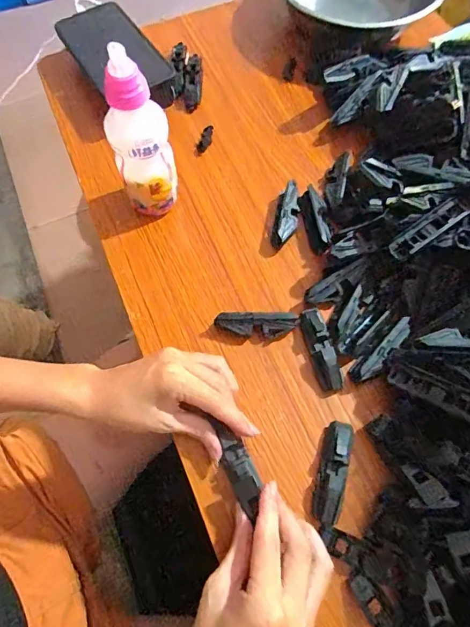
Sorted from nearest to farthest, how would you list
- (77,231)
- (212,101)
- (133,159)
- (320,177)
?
(133,159), (320,177), (212,101), (77,231)

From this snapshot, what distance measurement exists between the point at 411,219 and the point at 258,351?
0.170 meters

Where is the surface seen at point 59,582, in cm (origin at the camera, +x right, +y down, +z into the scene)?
(-17.4, 26.7, 42.8)

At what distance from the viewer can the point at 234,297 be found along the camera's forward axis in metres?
0.404

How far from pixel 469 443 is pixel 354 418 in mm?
84

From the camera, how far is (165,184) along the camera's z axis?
40.0 cm

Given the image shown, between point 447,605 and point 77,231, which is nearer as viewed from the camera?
point 447,605

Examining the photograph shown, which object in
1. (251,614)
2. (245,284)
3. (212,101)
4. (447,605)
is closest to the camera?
(251,614)

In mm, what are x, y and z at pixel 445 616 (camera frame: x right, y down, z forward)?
(136, 196, 278)

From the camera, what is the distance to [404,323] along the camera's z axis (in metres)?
0.369

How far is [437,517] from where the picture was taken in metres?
0.297

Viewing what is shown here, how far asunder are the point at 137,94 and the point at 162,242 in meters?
0.144

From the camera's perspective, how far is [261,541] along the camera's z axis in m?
0.277

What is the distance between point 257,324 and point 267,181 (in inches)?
6.88

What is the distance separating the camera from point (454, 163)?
0.385 m

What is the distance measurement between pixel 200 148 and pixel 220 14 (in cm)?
24.9

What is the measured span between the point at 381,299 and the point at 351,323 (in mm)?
38

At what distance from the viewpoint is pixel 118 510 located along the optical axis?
56.3cm

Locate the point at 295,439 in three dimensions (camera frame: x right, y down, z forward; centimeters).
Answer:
(4.9, 10.3, 35.1)

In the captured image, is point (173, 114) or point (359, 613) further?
point (173, 114)

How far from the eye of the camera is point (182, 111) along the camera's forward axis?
1.644 ft

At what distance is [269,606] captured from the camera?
0.245 m

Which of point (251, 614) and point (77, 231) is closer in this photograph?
point (251, 614)
